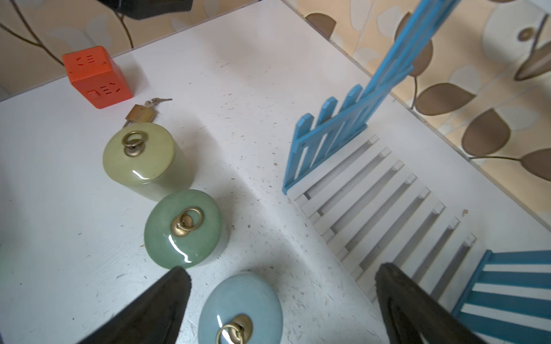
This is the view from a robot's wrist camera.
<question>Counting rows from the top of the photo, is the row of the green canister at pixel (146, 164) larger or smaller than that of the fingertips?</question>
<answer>Smaller</answer>
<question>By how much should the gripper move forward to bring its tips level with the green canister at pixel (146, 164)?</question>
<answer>Approx. 5.6 in</answer>
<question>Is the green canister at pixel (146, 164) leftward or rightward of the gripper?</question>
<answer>Left</answer>
